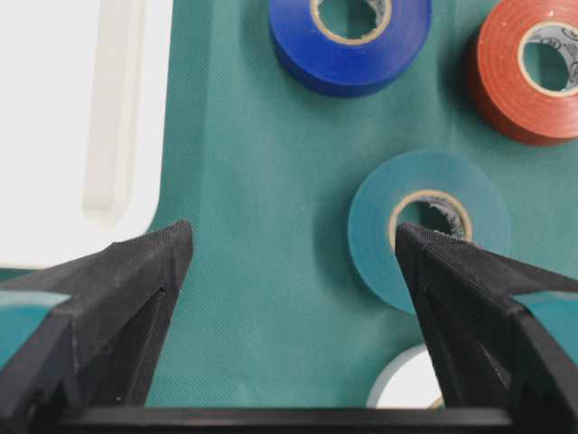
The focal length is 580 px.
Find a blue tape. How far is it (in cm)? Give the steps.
Location: (308, 55)
Edges: (275, 48), (422, 48)
Apparent size = 422 - 275 = 147 px
Real size: about 6.7 cm
Depth = focal length * real size / apparent size = 580 * 6.7 / 147 = 26.4 cm
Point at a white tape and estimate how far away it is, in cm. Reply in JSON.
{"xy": [403, 388], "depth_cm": 24.2}
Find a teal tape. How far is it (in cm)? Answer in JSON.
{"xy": [376, 225], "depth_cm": 25.1}
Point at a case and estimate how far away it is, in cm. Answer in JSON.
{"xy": [72, 109], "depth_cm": 26.5}
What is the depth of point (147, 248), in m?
0.132
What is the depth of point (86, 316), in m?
0.095
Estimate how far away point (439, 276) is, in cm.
13.1
